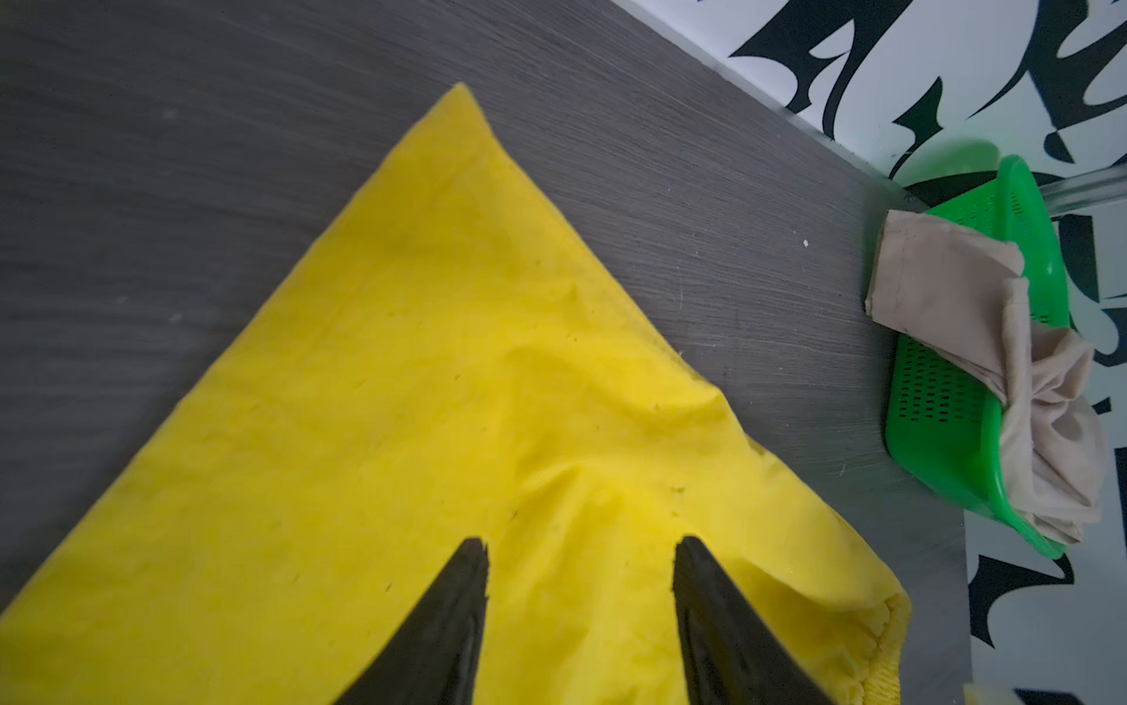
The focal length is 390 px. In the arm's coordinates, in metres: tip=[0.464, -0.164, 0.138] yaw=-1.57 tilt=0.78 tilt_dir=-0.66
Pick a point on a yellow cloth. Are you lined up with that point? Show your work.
Yellow cloth: pixel (448, 390)
Going straight down, the gripper lands at: (453, 481)
Offset right in the image ~ -0.005 m
Offset up in the image ~ 0.040 m
Image right, in the arm's axes = (cos(yaw), sin(yaw)) = (cos(-1.57), sin(-1.57)) = (0.001, -1.000)
Image up, in the arm's axes = (-sin(yaw), cos(yaw)) = (1.000, 0.001)
Move = offset right * image right + offset up * image up = -0.005 * (0.001, -1.000) + 0.040 * (1.000, 0.001) = (0.040, 0.005) m
Target = tip + move = (0.464, -0.164) + (0.040, 0.005) = (0.504, -0.159) m
Distance to move = sqrt(0.040**2 + 0.005**2) = 0.040 m
Lined up (within 0.02 m)? 0.040 >= 0.02, so no
